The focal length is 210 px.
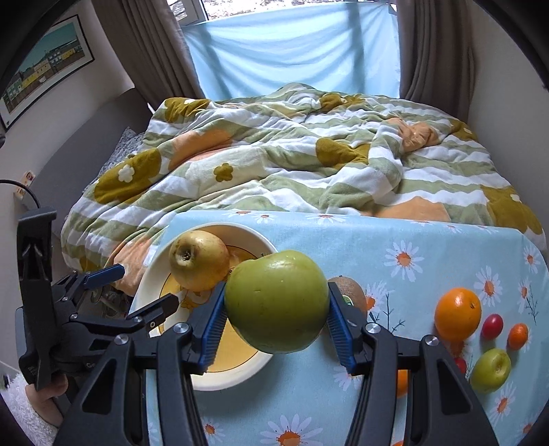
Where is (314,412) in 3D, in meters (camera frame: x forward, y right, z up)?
(0.149, 0.039, -0.176)

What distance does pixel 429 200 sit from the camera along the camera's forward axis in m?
0.429

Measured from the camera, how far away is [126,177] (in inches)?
25.95

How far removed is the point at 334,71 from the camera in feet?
3.172

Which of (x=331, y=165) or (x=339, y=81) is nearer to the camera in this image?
(x=331, y=165)

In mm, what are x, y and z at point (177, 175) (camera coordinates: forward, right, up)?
(653, -335, 202)

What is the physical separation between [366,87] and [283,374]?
1.468 meters

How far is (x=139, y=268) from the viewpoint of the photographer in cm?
53.8

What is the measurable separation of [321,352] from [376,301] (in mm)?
80

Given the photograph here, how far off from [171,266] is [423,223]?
332 millimetres

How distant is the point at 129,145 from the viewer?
3.049 feet

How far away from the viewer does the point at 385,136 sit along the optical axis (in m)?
0.545

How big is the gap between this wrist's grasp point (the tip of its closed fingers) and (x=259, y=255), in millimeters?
115

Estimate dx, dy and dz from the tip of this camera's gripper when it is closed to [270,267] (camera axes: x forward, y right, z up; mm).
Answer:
(-37, -3, 22)

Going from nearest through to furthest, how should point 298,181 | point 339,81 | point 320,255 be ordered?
point 320,255 < point 298,181 < point 339,81

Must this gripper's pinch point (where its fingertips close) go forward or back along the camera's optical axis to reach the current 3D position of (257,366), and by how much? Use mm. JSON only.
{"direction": "forward", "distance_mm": 29}

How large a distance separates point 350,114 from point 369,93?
0.558 metres

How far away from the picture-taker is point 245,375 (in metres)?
0.155

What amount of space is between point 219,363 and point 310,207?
15.88 inches

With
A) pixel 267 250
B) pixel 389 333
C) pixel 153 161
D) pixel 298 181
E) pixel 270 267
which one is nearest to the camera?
pixel 389 333

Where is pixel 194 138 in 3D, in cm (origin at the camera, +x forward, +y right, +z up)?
(68.8, -29.9, 35.7)

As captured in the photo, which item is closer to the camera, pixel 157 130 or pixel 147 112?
pixel 157 130

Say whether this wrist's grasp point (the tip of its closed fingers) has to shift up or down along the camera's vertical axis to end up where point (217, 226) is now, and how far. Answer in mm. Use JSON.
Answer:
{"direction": "up", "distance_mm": 46}

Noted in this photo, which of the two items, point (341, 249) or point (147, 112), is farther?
point (147, 112)

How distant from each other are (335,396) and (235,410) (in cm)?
10.4

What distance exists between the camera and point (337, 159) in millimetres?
570

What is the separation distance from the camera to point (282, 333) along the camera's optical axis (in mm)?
83
